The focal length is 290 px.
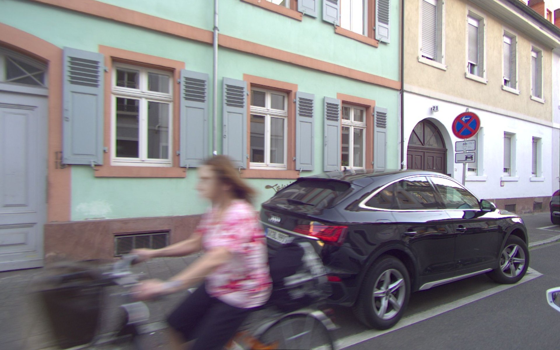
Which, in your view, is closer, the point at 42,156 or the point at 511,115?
the point at 42,156

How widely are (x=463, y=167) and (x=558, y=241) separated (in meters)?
3.56

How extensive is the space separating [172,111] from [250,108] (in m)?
1.68

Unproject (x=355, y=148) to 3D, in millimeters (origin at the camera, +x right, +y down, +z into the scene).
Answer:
(2139, -798, 8388)

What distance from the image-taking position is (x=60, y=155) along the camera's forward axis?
176 inches

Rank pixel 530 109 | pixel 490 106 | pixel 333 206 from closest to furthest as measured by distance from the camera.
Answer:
pixel 333 206
pixel 490 106
pixel 530 109

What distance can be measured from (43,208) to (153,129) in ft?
21.6

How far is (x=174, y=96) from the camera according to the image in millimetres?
5369

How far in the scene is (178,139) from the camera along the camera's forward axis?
5321 mm

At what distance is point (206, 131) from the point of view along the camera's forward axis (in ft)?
18.6

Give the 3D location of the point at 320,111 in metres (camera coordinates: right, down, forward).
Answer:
(0.95, -1.54, 7.05)

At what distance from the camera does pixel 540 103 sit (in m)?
13.8

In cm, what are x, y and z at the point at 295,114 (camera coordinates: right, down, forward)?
(31, -139, 660)

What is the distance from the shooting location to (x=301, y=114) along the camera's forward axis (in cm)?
667

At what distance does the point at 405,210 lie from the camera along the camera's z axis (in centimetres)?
329

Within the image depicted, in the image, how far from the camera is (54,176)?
4.46 m

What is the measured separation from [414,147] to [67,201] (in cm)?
915

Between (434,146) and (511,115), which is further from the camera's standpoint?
(511,115)

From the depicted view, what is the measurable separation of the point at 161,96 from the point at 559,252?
8.87m

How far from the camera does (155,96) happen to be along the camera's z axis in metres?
5.37

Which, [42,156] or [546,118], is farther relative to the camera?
[546,118]

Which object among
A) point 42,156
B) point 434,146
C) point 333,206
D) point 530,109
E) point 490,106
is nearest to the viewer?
point 333,206

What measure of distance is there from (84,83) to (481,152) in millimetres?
12501
